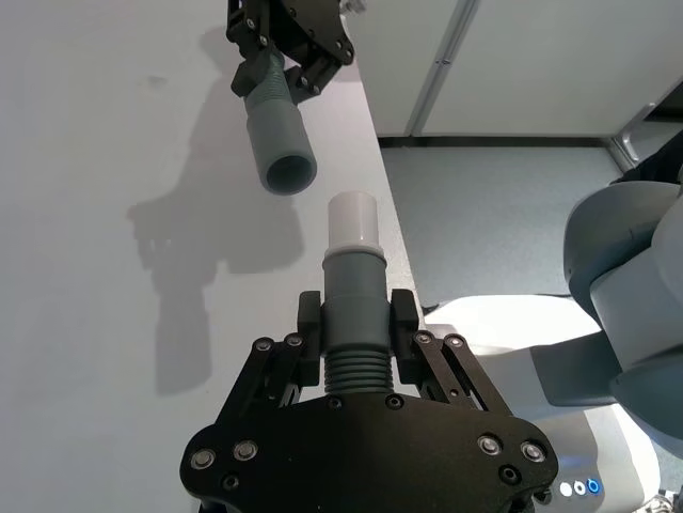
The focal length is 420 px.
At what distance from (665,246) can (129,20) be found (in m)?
0.580

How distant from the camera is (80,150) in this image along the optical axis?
1.039 ft

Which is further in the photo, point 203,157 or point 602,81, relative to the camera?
point 602,81

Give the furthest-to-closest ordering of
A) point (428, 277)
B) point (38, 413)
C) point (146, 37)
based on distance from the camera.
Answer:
point (428, 277) → point (146, 37) → point (38, 413)

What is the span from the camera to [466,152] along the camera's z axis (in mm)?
1803

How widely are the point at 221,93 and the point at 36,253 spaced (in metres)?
0.233

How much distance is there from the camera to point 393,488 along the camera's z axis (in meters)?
0.097

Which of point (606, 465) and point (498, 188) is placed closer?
point (606, 465)

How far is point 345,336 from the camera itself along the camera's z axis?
162 millimetres

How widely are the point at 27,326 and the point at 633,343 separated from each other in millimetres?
588

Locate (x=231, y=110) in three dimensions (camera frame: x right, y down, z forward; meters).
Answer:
(-0.105, -0.141, 0.401)

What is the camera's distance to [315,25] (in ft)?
0.813

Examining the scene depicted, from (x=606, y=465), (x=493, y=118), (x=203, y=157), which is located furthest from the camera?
(x=493, y=118)

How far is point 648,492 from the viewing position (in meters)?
0.902

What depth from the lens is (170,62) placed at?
16.38 inches

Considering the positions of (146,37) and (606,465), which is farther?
(606,465)

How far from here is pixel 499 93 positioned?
1.580 meters

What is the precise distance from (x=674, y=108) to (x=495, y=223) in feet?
4.578

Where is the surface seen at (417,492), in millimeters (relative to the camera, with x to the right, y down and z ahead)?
(18, 54, 96)

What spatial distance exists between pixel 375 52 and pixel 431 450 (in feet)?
4.569

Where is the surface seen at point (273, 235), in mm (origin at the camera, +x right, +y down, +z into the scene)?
(-52, -17, 327)

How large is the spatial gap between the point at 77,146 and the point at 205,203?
0.106m

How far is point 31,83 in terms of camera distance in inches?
13.41
